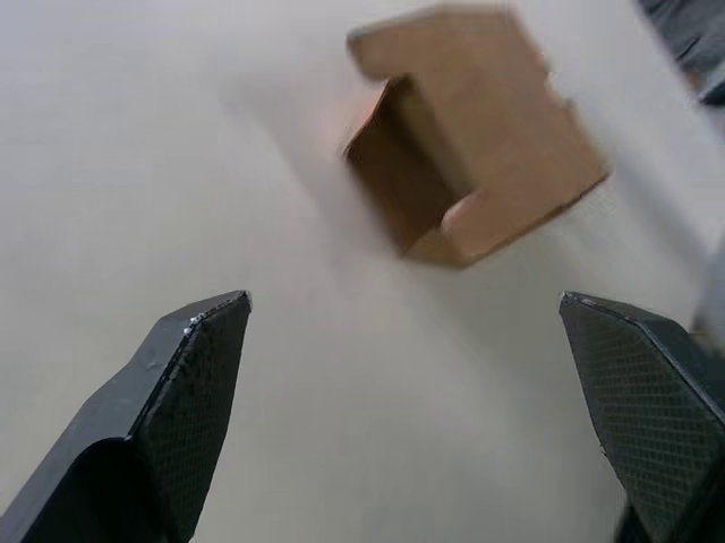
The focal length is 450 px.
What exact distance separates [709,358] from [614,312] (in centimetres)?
1.7

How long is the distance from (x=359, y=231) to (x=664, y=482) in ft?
0.500

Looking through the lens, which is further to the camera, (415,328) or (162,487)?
(415,328)

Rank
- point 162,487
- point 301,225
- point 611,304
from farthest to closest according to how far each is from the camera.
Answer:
point 301,225 > point 611,304 > point 162,487

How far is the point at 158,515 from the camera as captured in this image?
6.2 centimetres

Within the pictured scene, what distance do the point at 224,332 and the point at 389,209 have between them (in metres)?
0.148

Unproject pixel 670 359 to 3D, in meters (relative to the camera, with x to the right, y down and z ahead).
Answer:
(0.045, 0.013, 0.065)

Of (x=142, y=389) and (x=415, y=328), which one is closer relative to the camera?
(x=142, y=389)

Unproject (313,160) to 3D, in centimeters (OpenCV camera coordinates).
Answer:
(-2.4, -5.1, 20.9)

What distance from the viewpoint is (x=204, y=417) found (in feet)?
0.238

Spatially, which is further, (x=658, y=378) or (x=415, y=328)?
(x=415, y=328)

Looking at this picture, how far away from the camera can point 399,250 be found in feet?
0.704

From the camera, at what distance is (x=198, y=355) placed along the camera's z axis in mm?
71

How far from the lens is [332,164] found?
214mm

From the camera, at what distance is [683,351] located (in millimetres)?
66

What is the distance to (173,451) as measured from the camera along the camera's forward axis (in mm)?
63

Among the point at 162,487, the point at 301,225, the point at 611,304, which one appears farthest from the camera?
the point at 301,225

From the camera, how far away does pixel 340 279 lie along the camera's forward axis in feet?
0.611

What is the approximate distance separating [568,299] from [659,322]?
0.083 feet

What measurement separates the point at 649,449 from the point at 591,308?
2.8 centimetres

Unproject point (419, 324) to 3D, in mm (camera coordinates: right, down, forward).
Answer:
(25, 25, 201)

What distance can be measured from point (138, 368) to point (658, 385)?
0.078 m

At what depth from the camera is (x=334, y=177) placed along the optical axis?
0.690ft
